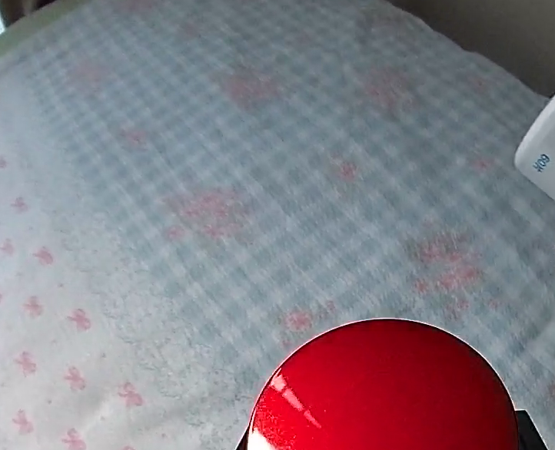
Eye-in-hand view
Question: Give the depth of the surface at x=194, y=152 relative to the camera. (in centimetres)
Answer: 34.4 centimetres.

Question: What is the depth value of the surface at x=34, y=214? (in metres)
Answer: 0.330 metres.

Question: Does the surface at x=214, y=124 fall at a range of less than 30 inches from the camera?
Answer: Yes.

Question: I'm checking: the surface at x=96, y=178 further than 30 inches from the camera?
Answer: No.

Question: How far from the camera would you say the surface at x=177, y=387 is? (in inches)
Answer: 10.1 inches.

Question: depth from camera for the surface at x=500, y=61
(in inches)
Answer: 21.3 inches.

